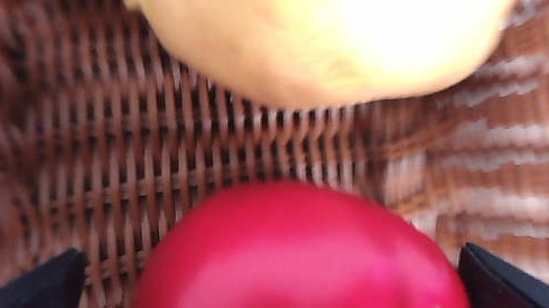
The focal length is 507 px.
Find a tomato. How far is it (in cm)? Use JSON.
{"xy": [299, 299], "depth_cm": 9.4}
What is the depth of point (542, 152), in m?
0.146
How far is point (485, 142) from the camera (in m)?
0.161
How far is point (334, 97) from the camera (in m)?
0.126
